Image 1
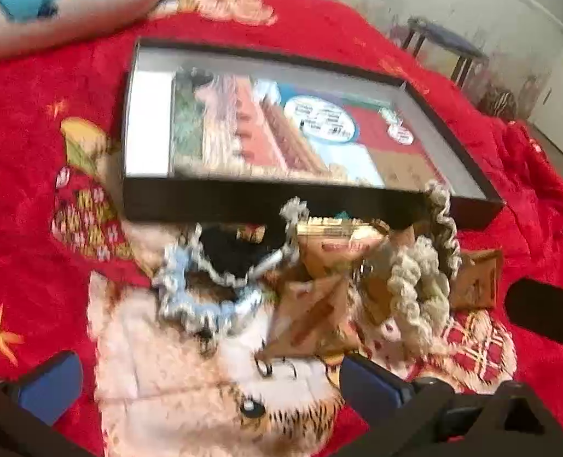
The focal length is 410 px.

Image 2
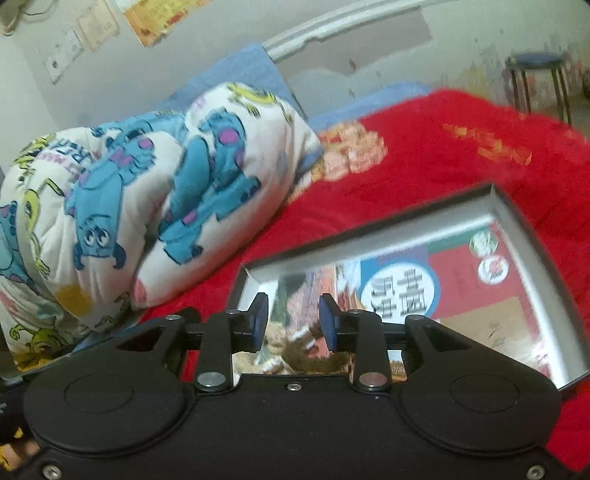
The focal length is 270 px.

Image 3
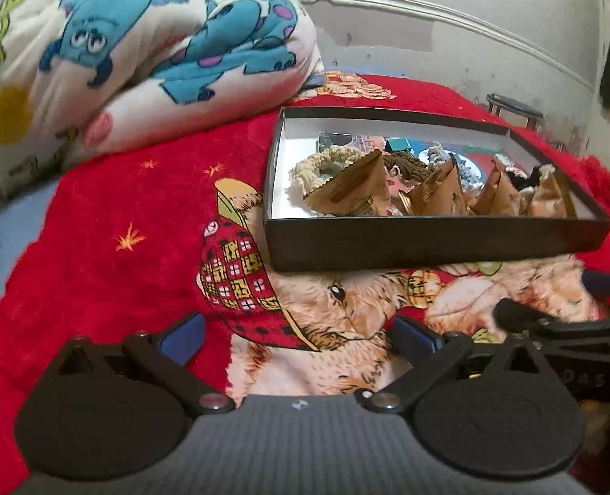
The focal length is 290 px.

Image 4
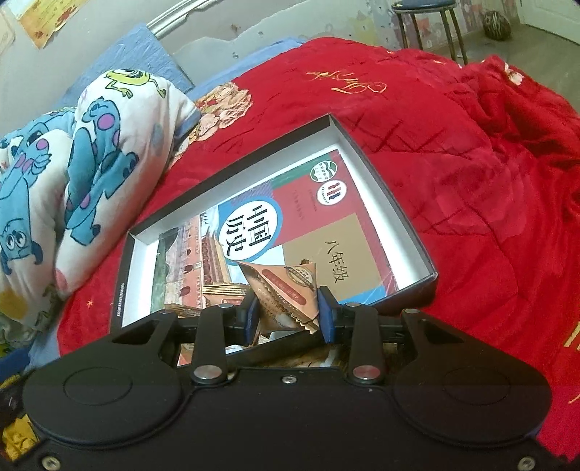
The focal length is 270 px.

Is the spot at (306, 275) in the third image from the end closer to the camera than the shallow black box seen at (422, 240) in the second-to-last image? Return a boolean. False
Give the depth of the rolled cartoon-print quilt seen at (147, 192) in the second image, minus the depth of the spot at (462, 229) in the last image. 24.8 cm.
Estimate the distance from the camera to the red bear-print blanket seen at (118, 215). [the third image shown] 20.6 cm.
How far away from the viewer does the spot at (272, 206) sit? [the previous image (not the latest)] 18.4 cm.
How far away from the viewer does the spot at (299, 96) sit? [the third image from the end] 105.3 cm.
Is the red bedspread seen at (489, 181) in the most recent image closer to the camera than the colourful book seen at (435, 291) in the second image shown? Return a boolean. True
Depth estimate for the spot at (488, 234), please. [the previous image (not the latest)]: 16.2 cm.
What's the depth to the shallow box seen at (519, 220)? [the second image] 18.6 cm.
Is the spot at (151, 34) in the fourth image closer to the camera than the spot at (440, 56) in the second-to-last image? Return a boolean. True
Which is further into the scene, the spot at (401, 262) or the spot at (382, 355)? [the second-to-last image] The spot at (401, 262).
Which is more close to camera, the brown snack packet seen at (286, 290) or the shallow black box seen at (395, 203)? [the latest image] The brown snack packet.
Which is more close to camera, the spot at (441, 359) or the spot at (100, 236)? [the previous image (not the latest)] The spot at (441, 359).
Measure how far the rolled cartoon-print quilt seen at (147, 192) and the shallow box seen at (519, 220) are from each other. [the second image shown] 51.7 cm.
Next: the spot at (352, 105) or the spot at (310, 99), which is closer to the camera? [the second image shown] The spot at (352, 105).
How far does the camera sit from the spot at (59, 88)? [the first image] 32.9 cm.
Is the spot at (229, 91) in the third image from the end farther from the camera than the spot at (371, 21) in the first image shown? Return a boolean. False
